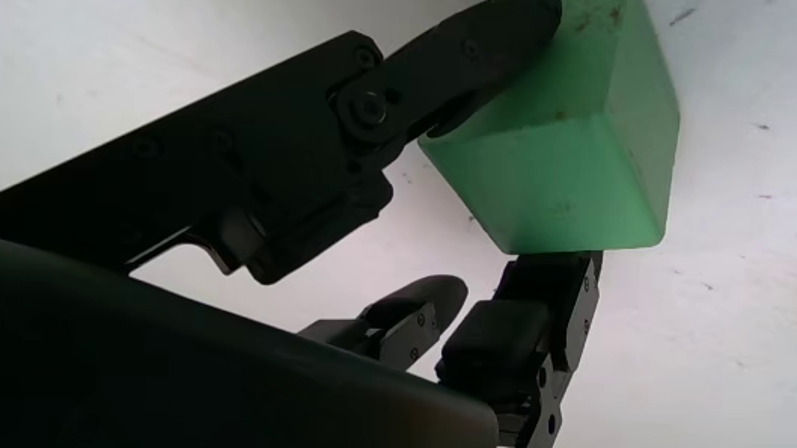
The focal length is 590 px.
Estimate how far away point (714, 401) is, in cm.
35.6
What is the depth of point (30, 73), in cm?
26.5
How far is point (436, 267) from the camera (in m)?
0.313
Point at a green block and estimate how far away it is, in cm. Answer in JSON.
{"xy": [559, 166], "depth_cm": 13.6}
